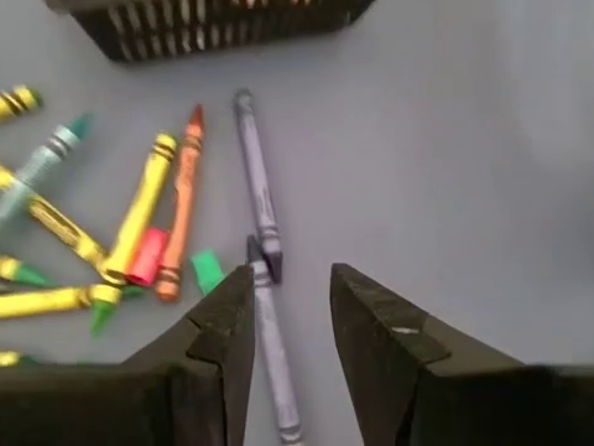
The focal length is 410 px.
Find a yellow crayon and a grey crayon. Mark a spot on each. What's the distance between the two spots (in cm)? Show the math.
Yellow crayon: at (3, 105), depth ≈ 17.8 cm
Grey crayon: at (243, 103), depth ≈ 19.4 cm
Difference in the image plane ≈ 10.6 cm
Depth difference = 19.4 - 17.8 = 1.6 cm
Total distance = √(difference in the image plane² + depth difference²) = √(10.6² + 1.6²) = 10.7 cm
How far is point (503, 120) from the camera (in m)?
0.212
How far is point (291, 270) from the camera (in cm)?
17.8
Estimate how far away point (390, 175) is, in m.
0.196
